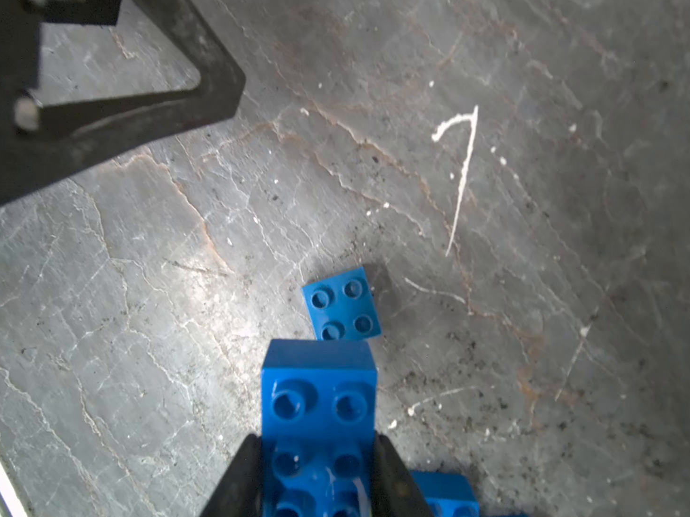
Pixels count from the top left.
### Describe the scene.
A dark gripper holds a blue studded toy brick above a grey, scratched surface. A smaller square blue brick lies on the surface, and more blue bricks are partly visible at the bottom edge. A black angular frame part fills the upper left corner.

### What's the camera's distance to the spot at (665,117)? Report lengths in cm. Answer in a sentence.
The z-distance from the camera to the spot at (665,117) is 16.2 cm.

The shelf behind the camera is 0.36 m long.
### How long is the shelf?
0.36 m

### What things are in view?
Blue studded bricks, dark gripper fingers, a black angular frame part and a grey marked surface.

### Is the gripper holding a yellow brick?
No, the brick it holds is blue.

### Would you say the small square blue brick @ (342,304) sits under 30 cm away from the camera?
Yes.

